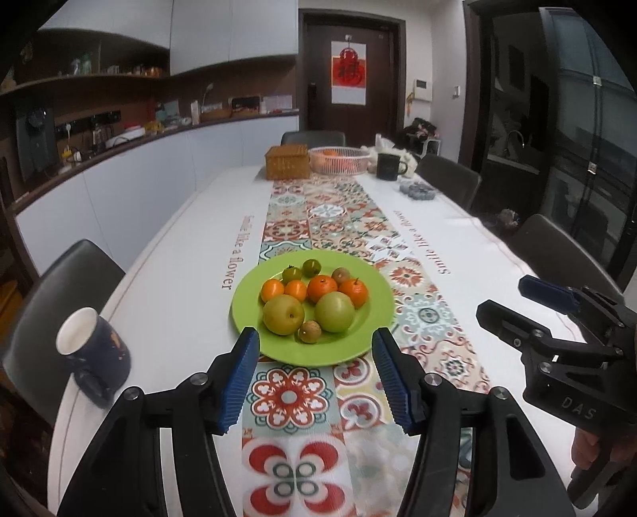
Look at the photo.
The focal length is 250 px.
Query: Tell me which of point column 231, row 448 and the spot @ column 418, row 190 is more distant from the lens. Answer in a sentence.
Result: Between point column 231, row 448 and the spot @ column 418, row 190, the more distant from the lens is the spot @ column 418, row 190.
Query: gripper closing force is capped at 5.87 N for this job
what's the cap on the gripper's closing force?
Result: the closing force is capped at 5.87 N.
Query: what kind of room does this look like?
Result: a kitchen with a dining area
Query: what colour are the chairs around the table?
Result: dark grey
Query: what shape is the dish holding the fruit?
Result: roughly square with rounded corners
